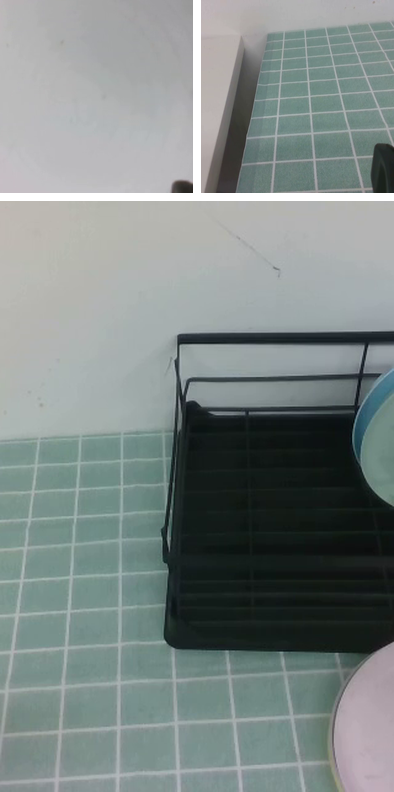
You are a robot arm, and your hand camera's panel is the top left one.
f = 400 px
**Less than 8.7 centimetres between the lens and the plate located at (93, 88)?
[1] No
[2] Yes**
1

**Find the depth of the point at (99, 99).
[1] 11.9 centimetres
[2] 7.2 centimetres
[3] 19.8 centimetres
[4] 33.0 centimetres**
3

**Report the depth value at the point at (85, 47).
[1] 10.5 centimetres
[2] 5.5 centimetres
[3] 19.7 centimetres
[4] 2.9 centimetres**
3

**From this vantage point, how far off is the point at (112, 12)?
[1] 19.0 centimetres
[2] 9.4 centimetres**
1

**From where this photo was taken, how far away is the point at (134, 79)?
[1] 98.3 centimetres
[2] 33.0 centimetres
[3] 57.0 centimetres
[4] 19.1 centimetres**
4

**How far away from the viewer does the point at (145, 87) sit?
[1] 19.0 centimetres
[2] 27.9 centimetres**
1

